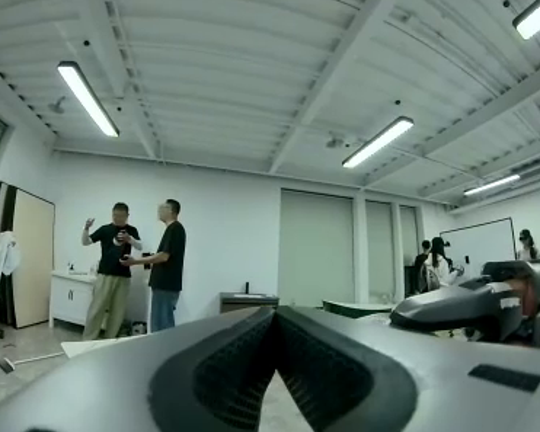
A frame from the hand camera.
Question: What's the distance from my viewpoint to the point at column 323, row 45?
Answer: The point at column 323, row 45 has a depth from the camera of 1.50 meters.

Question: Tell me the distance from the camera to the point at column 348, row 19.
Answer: From where the picture was taken, the point at column 348, row 19 is about 1.24 meters away.

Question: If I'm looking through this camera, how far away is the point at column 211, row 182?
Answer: By my estimate, the point at column 211, row 182 is 3.62 meters from the camera.

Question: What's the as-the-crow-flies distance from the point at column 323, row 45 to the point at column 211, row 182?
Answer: The 3D distance between the point at column 323, row 45 and the point at column 211, row 182 comes to 2.70 meters.

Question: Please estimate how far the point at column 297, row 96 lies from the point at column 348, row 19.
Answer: The real-world distance between the point at column 297, row 96 and the point at column 348, row 19 is approximately 0.98 meters.

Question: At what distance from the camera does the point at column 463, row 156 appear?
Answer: The camera is separated from the point at column 463, row 156 by 2.91 meters.

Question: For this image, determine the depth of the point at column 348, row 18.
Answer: The photo places the point at column 348, row 18 at a depth of 1.22 meters.

